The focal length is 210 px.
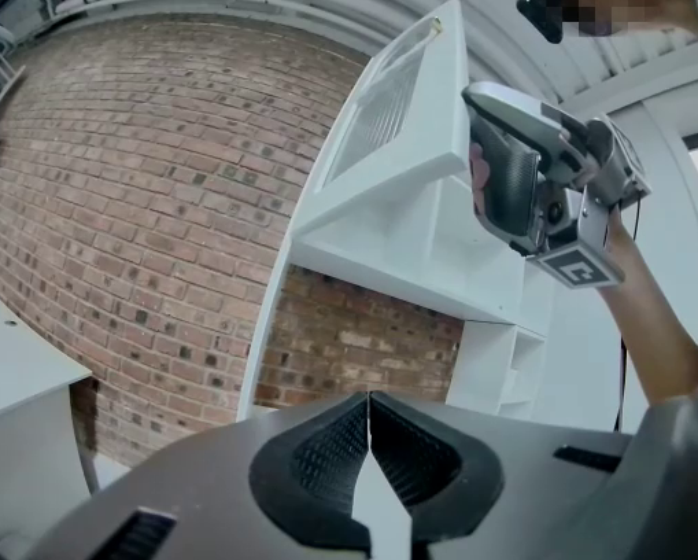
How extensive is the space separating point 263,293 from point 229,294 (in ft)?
0.342

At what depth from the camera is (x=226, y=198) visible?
0.603 meters

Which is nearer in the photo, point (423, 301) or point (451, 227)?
point (423, 301)

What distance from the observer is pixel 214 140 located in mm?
596

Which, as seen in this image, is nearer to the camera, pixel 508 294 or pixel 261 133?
pixel 508 294

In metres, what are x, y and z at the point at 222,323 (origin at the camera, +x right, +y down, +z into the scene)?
(-0.382, 0.125, 0.572)

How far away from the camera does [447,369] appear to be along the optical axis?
811 millimetres

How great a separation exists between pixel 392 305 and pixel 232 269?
55.1cm

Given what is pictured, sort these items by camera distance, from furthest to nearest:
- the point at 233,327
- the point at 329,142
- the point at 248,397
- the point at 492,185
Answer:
1. the point at 233,327
2. the point at 329,142
3. the point at 248,397
4. the point at 492,185

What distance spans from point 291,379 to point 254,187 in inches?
24.98

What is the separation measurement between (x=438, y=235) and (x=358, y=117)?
0.509m

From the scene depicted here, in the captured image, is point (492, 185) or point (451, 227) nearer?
point (492, 185)

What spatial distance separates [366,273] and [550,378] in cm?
83.7

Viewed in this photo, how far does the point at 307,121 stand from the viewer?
0.708m

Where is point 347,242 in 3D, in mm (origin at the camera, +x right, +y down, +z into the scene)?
(-5, -118, 641)

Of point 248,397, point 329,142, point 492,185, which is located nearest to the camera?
point 492,185

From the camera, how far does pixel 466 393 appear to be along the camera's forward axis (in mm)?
615

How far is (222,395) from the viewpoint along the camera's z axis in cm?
54.9

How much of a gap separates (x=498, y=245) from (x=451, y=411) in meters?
0.817

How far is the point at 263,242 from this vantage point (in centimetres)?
62.9

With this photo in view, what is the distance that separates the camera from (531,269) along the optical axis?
733 millimetres

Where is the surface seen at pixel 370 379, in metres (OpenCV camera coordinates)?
(0.076, 0.361, 0.698)

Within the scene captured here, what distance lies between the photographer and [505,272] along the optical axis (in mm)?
617
